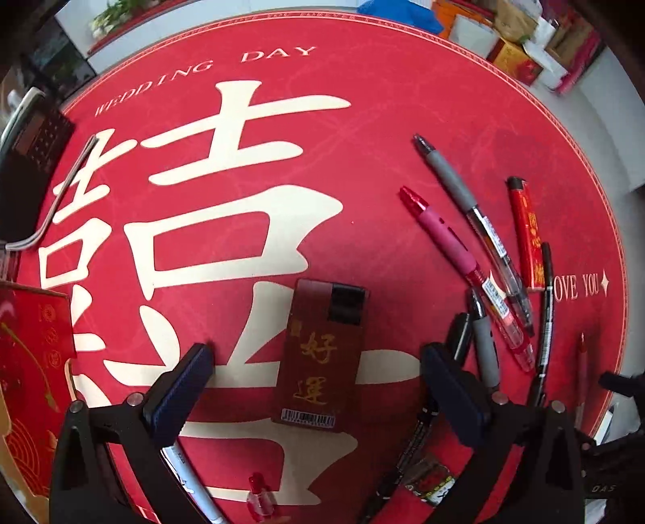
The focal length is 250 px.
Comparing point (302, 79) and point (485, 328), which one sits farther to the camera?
point (302, 79)

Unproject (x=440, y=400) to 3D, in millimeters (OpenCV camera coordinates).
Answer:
(53, 54, 88)

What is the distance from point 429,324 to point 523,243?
0.275 feet

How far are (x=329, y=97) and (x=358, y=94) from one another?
0.075 ft

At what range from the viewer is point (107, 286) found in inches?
4.98

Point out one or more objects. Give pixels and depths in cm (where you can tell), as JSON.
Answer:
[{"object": "round red mat", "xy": [363, 121], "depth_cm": 14.0}, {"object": "red patterned box", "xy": [28, 362]}, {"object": "grey-grip pen", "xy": [468, 205], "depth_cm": 11.6}, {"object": "pink-grip red pen", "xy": [463, 265], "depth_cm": 11.2}, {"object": "black calculator", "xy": [38, 137]}, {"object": "grey cable", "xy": [68, 181]}]

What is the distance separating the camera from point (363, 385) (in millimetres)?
116

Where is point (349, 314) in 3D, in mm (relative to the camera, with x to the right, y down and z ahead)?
(15, 18, 111)

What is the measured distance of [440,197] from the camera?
131mm

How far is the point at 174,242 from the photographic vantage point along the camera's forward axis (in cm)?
13.0

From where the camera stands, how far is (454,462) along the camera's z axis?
0.106 m

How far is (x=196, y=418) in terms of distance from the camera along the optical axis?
0.375 ft

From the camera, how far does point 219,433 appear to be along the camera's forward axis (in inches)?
4.45

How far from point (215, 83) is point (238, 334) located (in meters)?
0.200

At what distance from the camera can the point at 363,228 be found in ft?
0.422

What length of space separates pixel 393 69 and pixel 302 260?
7.26 inches
